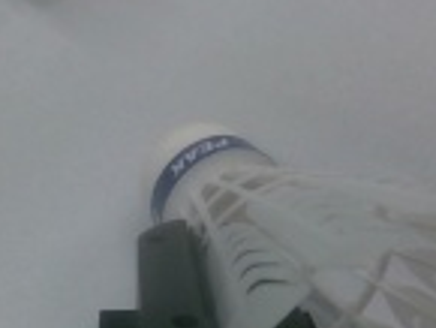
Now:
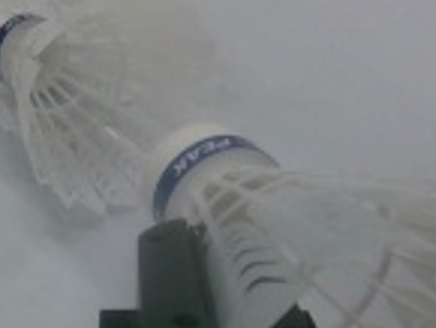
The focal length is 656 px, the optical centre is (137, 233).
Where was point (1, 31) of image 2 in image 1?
out of view
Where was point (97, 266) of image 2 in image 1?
[81, 26]
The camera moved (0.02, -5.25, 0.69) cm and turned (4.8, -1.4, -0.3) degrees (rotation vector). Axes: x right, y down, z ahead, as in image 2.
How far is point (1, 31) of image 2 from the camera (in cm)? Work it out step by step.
Same point in image 1: out of view, so can't triangulate
Depth ≈ 20.0 cm
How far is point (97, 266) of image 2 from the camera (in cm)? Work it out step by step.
Same point in image 1: (81, 26)
Lens distortion: small
Without the rotation = (81, 26) rotated by (-4.8, 1.4, 0.3) degrees = (99, 85)
Shift in y = 85 - 266 = -181 px
Pixels from centre = 85 - 233 = -148 px
Depth = (focal length * move down - pixels from centre * move ahead) / shift = (656 * (-5.25) - (-148) * 0.69) / (-181) = (-3444 - (-102.12)) / (-181) = -3341.88 / (-181) = 18.5 cm
